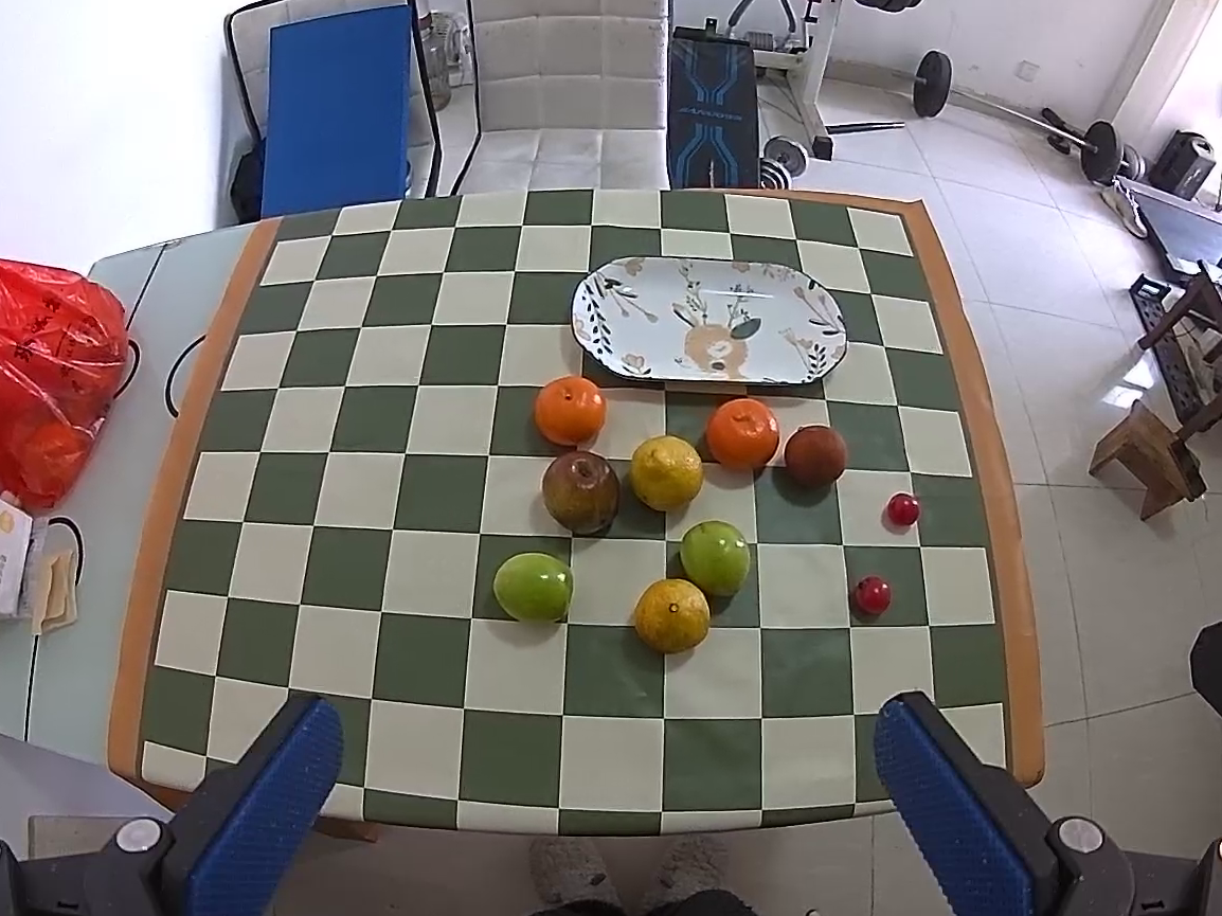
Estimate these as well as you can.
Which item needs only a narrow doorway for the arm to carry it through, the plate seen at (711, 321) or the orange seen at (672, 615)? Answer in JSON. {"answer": "the orange"}
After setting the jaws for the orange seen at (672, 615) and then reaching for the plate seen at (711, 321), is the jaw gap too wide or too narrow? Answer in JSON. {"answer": "too narrow"}
